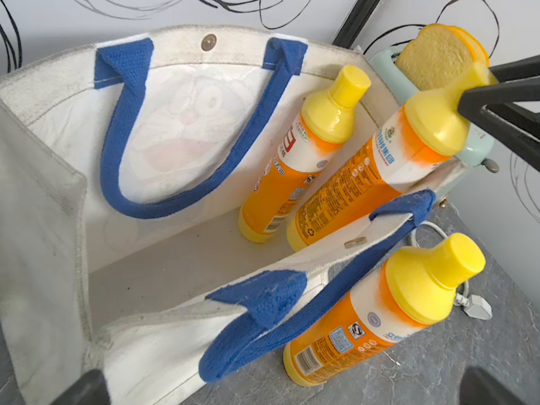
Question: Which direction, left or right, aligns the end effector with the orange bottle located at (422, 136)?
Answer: right

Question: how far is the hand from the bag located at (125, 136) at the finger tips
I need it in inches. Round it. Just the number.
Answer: 8

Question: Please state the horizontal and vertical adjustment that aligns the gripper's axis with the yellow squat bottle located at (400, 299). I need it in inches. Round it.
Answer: right 3 and down 4

